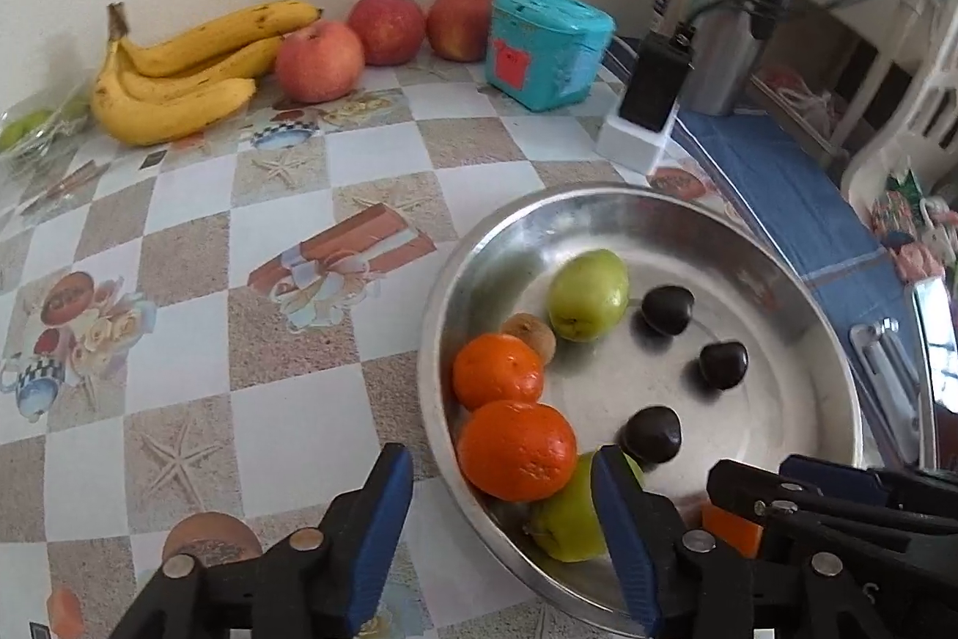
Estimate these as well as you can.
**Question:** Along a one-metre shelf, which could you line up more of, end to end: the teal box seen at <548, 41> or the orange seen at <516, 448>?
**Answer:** The orange

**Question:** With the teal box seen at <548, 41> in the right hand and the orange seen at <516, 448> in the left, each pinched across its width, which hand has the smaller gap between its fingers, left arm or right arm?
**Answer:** Left arm

